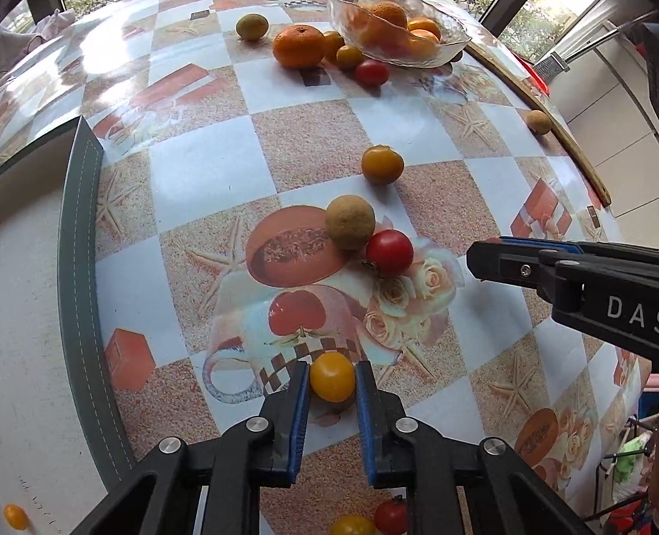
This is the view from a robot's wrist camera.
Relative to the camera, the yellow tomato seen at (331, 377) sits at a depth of 10.5cm.
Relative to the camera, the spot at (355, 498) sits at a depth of 11.0cm.
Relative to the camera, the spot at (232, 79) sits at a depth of 16.4cm.
